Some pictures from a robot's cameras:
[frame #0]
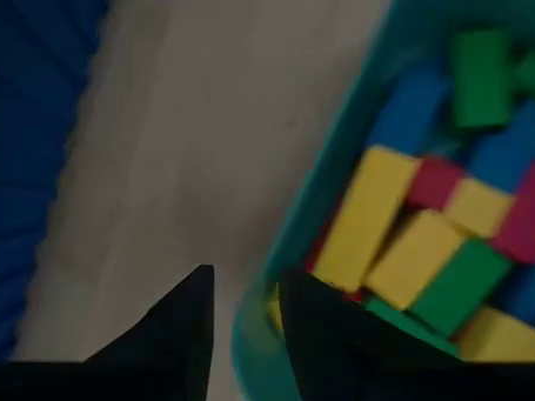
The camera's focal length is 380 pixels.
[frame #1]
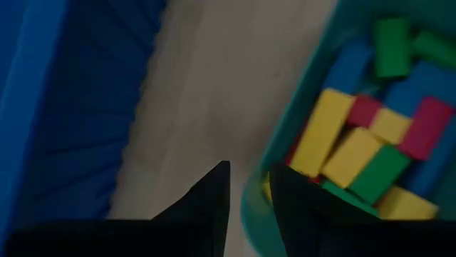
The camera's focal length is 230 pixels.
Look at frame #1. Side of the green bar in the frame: right.
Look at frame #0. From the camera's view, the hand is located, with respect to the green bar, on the left.
